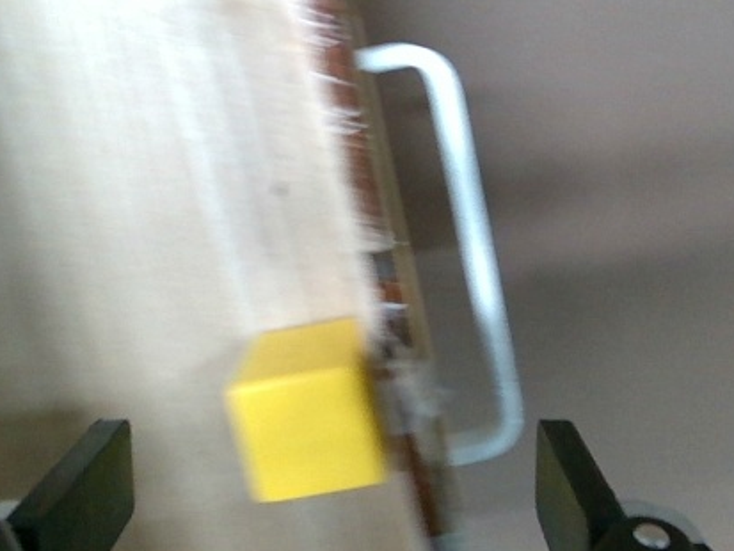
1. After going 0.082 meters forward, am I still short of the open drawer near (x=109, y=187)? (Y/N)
Y
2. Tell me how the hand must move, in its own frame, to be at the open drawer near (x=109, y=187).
0.101 meters to the left; 0.047 meters up; 0.123 meters forward
